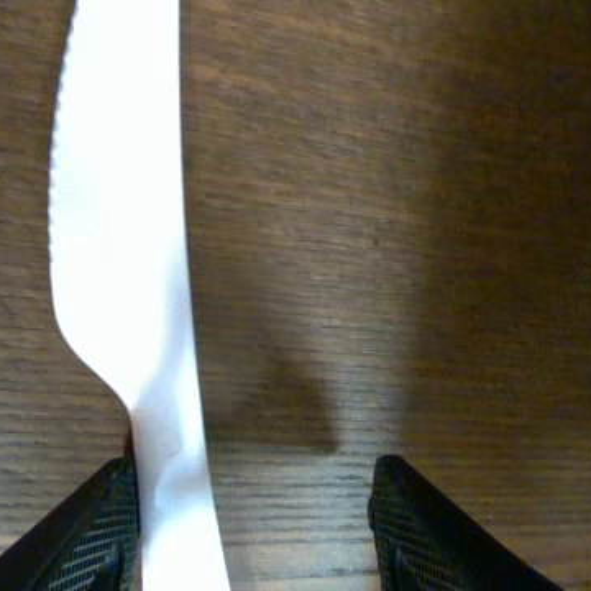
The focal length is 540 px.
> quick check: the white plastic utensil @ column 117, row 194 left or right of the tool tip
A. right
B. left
B
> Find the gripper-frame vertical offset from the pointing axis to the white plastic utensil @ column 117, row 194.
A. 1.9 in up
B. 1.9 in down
A
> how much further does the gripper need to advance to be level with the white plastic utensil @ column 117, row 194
0.7 in
